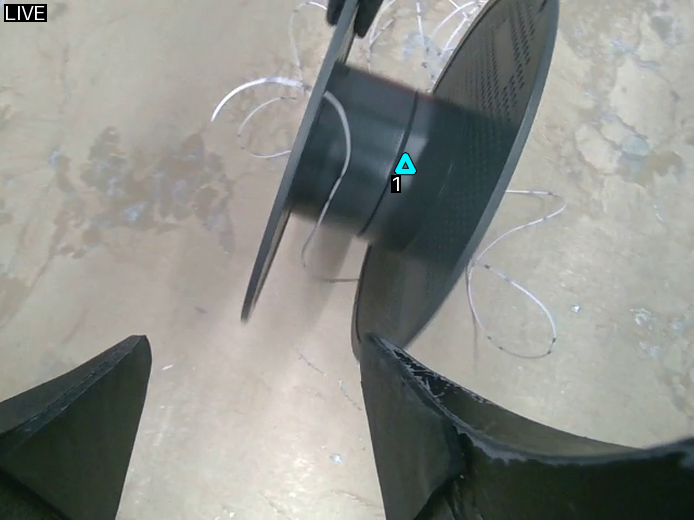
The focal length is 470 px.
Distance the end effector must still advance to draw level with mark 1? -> Along where the gripper points, the separation between its tips and mark 1 is 86 millimeters.
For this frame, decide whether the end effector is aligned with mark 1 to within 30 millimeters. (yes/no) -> No
